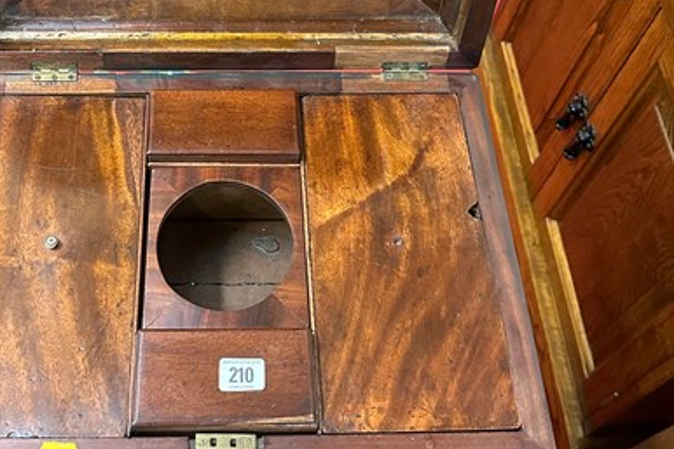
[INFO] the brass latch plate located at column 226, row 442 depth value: 92.4 centimetres
